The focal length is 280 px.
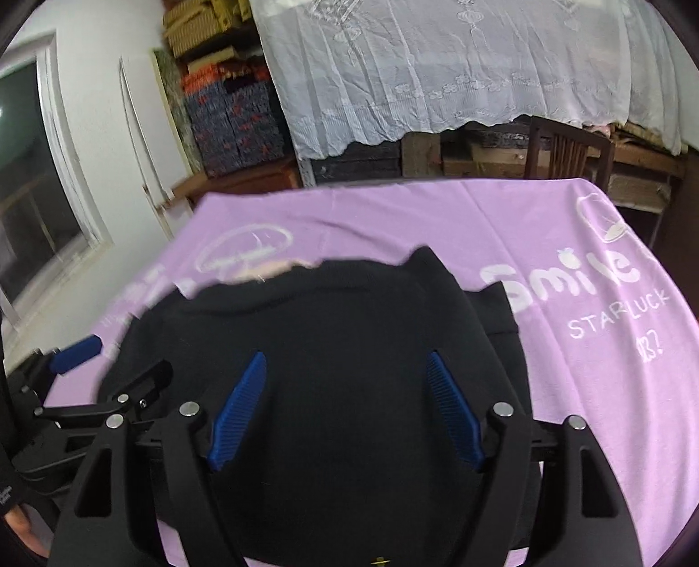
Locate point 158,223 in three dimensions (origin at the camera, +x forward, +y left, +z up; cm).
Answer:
(107.2, 90.7, 28.8)

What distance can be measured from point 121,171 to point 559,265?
56.66 inches

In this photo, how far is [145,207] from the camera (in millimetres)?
987

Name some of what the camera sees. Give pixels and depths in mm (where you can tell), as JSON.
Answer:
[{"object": "window", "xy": [29, 191]}, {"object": "wooden chair", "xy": [570, 146]}, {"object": "purple cloth", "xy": [575, 348], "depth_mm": 174}, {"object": "lace-covered shelf", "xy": [463, 56]}]

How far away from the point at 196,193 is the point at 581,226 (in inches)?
58.70

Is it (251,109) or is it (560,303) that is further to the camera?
(251,109)

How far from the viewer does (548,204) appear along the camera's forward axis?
351 mm

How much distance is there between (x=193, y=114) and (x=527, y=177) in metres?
1.53

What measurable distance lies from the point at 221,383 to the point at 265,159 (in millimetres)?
1305

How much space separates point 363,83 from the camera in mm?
755

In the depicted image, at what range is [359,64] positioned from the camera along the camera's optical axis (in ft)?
2.32

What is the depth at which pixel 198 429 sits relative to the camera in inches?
2.43

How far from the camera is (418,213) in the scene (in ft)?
1.28

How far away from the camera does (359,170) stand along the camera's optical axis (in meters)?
1.09

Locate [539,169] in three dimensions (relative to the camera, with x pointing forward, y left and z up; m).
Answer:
(0.741, -0.667, 0.399)

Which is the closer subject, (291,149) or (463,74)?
(463,74)

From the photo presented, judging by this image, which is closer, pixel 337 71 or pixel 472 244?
pixel 472 244

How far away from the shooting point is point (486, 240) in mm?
314
